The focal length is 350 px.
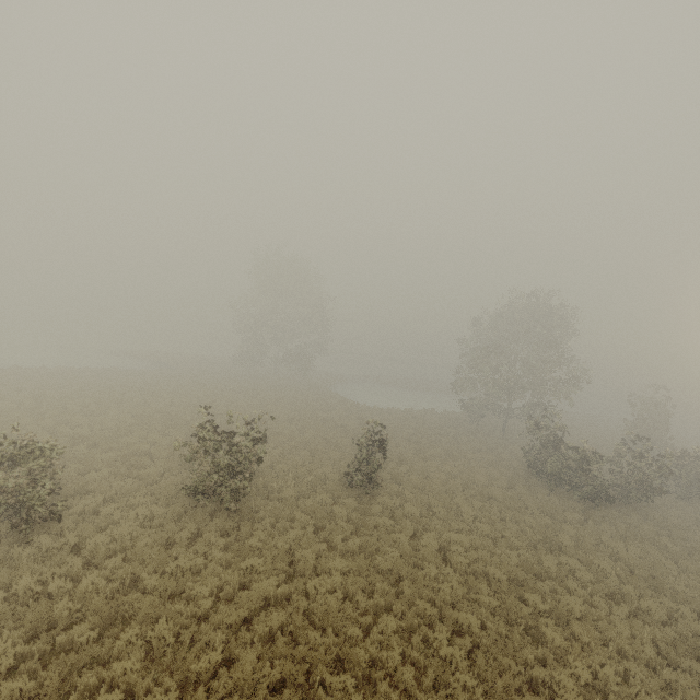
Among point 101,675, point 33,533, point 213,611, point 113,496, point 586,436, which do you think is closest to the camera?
point 101,675

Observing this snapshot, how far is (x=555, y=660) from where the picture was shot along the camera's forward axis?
8945 mm

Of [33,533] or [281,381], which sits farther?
[281,381]

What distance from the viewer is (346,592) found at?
10.2 metres

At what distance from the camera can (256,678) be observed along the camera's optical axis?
6945mm

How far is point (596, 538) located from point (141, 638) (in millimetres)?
17789

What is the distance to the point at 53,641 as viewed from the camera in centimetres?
747

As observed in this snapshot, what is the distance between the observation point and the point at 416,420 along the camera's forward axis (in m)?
34.7

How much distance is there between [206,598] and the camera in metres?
9.03

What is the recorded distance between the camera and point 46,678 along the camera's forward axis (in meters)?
6.60

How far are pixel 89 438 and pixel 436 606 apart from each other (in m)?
17.3

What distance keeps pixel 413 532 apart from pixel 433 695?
6.91 m

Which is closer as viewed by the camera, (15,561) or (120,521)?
(15,561)

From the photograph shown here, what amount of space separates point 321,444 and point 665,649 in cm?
1678

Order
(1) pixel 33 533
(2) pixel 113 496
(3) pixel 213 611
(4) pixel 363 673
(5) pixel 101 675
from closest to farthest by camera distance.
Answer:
(5) pixel 101 675 < (4) pixel 363 673 < (3) pixel 213 611 < (1) pixel 33 533 < (2) pixel 113 496

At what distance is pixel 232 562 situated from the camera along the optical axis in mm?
10539

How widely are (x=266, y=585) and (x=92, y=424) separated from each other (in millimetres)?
16286

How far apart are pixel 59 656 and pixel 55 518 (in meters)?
4.84

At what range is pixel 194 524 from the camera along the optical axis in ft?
38.6

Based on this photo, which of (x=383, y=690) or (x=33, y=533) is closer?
(x=383, y=690)
